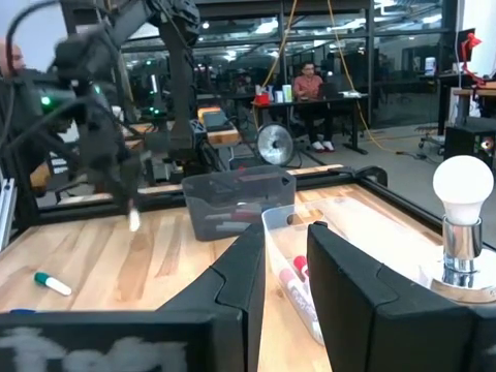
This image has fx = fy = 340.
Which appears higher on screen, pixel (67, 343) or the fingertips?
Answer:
the fingertips
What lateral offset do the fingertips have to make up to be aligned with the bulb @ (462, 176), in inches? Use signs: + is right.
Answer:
+8.1
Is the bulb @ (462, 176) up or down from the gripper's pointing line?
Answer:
down
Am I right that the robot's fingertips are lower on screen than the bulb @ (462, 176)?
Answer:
yes
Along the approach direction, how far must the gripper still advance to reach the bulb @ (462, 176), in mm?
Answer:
242
